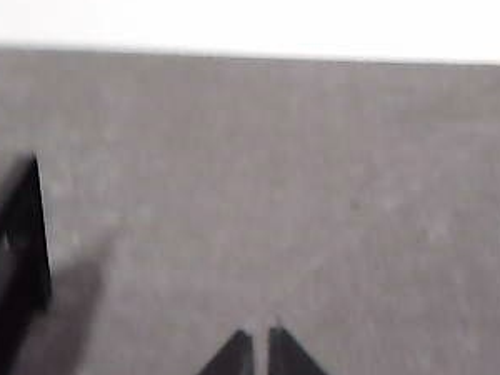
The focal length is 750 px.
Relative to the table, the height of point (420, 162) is 0 mm.
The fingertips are 148 mm off the table.
